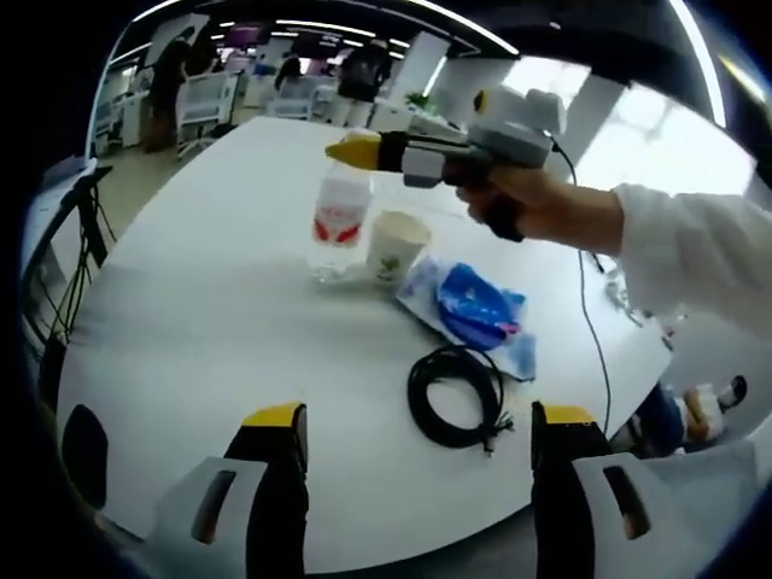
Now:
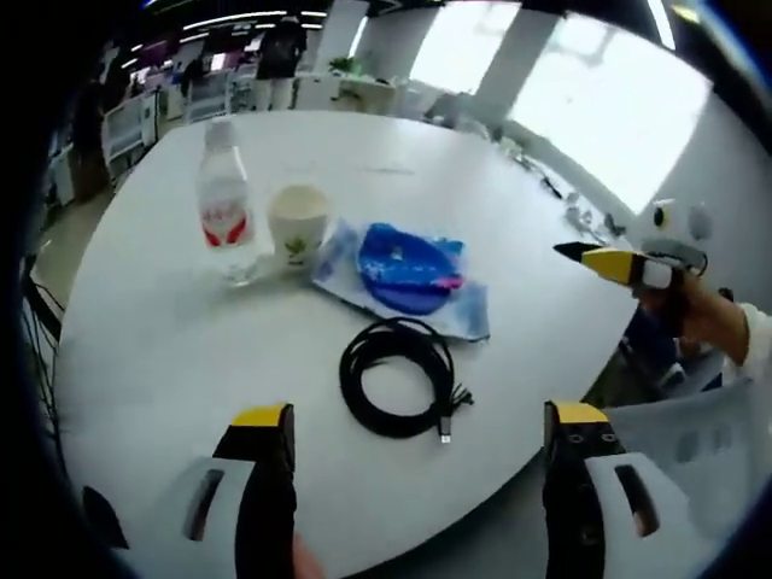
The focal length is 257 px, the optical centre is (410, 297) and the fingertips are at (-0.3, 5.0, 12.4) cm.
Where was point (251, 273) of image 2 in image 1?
[341, 275]
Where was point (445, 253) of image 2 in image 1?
[508, 303]
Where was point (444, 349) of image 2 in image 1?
[499, 381]
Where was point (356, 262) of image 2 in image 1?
[437, 291]
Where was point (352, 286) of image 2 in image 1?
[429, 311]
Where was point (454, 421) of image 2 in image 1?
[497, 442]
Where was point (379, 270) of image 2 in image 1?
[453, 303]
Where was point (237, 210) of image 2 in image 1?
[356, 215]
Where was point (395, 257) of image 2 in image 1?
[467, 296]
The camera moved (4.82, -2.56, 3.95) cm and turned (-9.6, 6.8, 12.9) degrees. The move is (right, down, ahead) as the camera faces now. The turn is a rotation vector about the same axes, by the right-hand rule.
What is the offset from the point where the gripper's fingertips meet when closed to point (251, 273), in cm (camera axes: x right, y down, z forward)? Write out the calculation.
In image 1: (341, 275)
Lens distortion: too large to triangulate
Estimated depth ≈ 24.4 cm
Right of the camera ≈ -17.6 cm
Down from the camera ≈ -2.7 cm
Offset = (right, down, depth) − fingertips = (-17.6, -2.7, 24.4) − (-0.3, 5.0, 12.4) = (-17.3, -7.7, 12.0) cm
Between the fingers? no
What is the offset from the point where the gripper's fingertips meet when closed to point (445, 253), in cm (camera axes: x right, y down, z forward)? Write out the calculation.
In image 1: (508, 303)
Lens distortion: too large to triangulate
Estimated depth ≈ 33.1 cm
Right of the camera = (x − centre x) × depth ÷ focal length = (445 − 410) × 33.1 ÷ 257 = 4.5 cm
Down from the camera = (y − centre y) × depth ÷ focal length = (253 − 297) × 33.1 ÷ 257 = -5.7 cm
Offset = (right, down, depth) − fingertips = (4.5, -5.7, 33.1) − (-0.3, 5.0, 12.4) = (4.8, -10.7, 20.7) cm
Between the fingers? no
